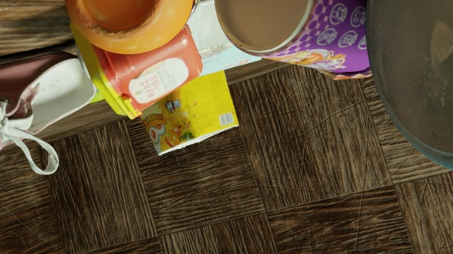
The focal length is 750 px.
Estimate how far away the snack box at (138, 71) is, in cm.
57.4
